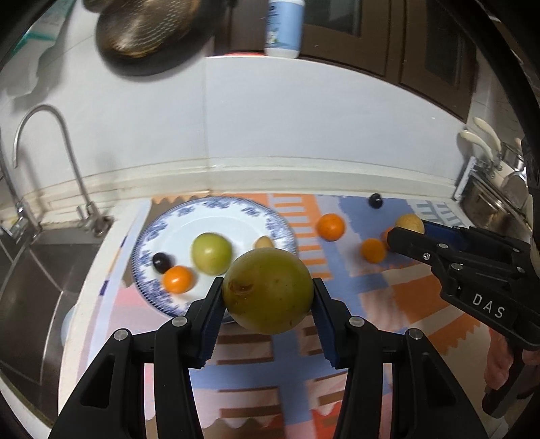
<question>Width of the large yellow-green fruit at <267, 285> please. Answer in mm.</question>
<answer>44 millimetres.</answer>
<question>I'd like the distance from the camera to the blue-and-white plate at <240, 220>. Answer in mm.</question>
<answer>308 millimetres.</answer>
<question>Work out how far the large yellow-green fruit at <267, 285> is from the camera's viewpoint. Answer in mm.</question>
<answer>90 millimetres.</answer>
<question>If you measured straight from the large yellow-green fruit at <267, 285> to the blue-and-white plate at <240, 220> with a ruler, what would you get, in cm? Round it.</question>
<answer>22 centimetres.</answer>
